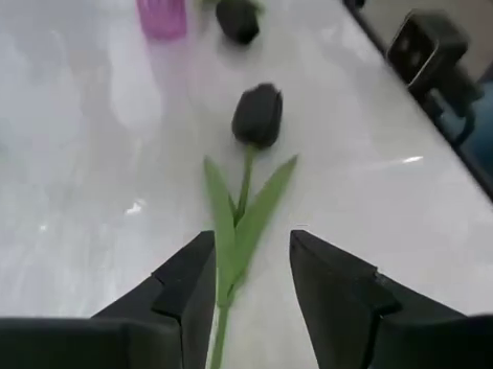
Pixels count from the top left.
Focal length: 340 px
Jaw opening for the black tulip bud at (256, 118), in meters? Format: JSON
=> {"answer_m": 0.031}
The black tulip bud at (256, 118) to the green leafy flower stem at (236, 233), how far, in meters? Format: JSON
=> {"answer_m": 0.078}
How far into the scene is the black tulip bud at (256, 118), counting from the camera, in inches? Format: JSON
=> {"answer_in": 8.8}
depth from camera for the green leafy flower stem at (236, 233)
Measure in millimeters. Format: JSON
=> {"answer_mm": 198}
